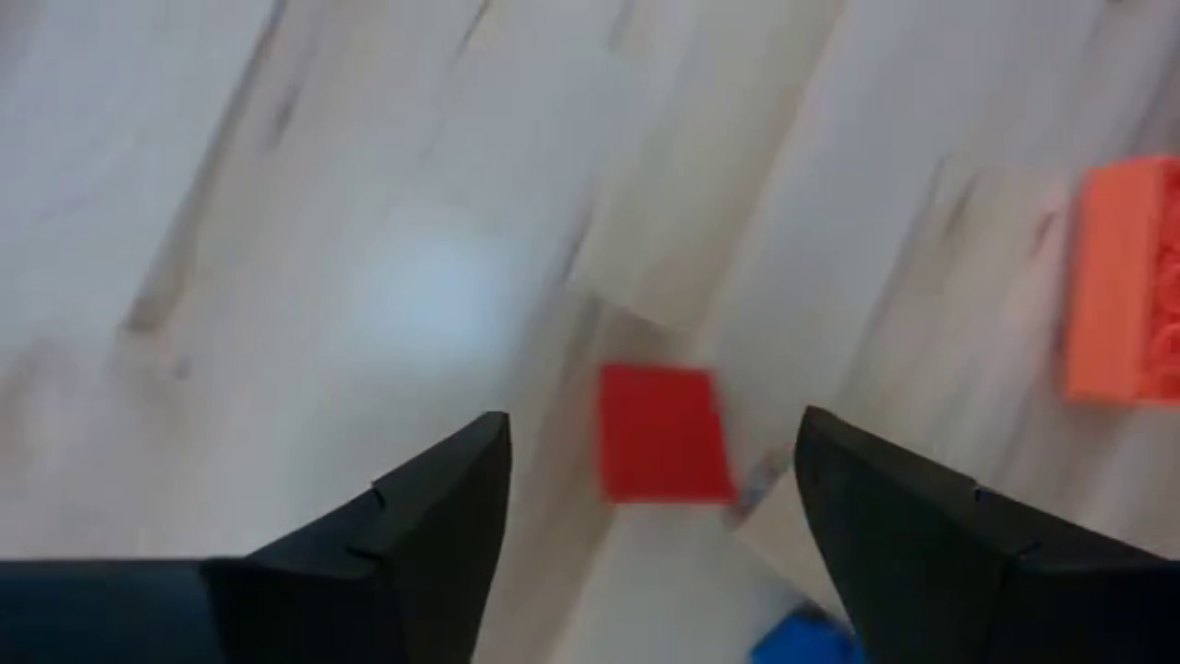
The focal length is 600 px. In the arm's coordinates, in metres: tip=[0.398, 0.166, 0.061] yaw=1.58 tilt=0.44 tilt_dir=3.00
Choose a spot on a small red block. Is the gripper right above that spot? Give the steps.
Small red block: pixel (659, 434)
Where the gripper would land: (625, 427)
Error right in the picture ≈ 0.008 m
Error up in the picture ≈ -0.002 m
Picture right, in the arm's axes = (cos(yaw), sin(yaw)) = (cos(1.58), sin(1.58)) = (-0.009, 1.000)
Picture up, in the arm's axes = (-sin(yaw), cos(yaw)) = (-1.000, -0.009)
Move = error right * picture right + error up * picture up = 0.008 * (-0.009, 1.000) + (-0.002) * (-1.000, -0.009) = (0.002, 0.008) m
Target = tip + move = (0.398, 0.166) + (0.002, 0.008) = (0.400, 0.174) m
Distance to move = sqrt(0.002^2 + 0.008^2) = 0.008 m
Lined up (within 0.02 m)? 0.008 < 0.02, so yes
